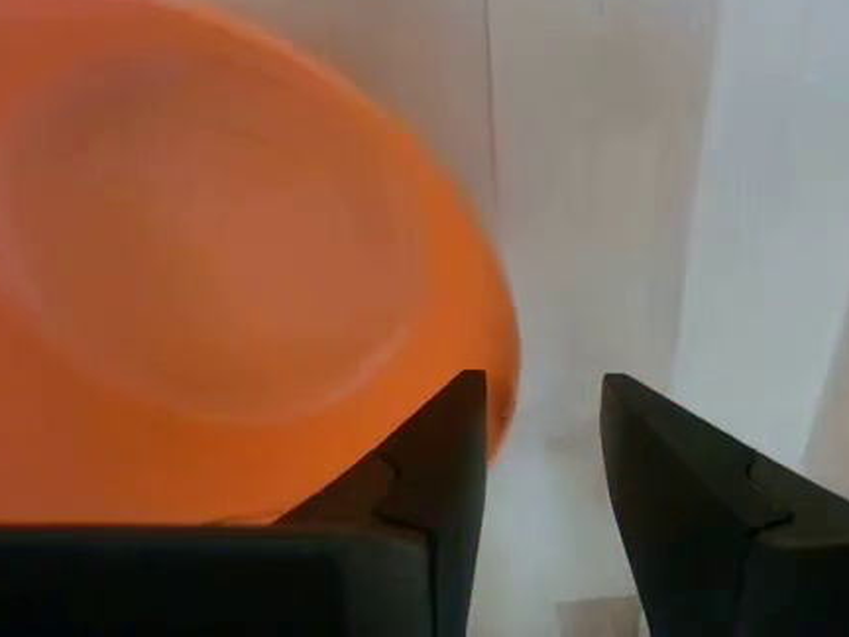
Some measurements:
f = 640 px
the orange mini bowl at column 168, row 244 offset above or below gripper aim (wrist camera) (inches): 0.7 up
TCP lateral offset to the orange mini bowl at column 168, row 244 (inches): 3.1 to the left
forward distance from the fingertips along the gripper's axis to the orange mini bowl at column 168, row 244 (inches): 1.2
